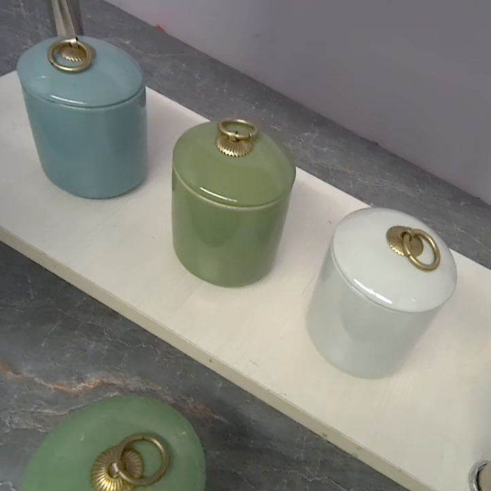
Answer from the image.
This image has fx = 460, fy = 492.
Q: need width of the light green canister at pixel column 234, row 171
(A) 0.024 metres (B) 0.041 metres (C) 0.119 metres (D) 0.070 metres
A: D
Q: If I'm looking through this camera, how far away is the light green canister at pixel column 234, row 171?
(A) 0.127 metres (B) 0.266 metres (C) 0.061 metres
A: B
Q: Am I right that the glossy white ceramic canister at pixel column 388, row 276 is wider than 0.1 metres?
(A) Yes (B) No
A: B
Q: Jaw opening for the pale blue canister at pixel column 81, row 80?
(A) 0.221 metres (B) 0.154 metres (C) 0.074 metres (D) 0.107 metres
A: C
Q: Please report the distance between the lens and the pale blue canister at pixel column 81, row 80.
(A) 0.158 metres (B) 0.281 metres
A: B
